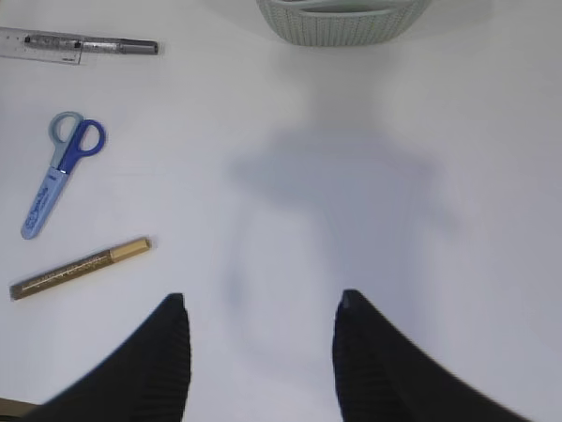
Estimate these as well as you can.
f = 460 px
depth of the blue scissors near (68, 152): 16.9 inches
the blue scissors near (68, 152) left/right of gripper: left
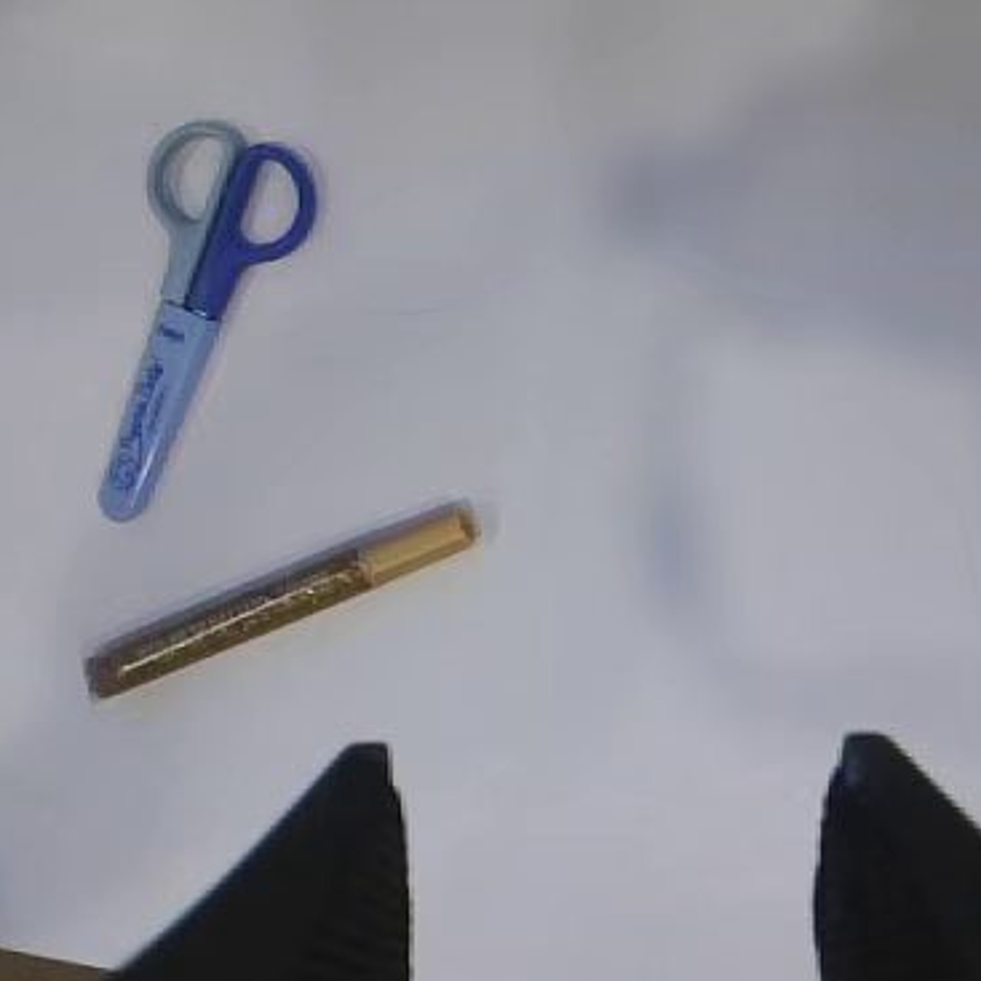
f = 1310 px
depth of the scissors near (212, 255): 15.6 inches
the scissors near (212, 255) left/right of gripper: left
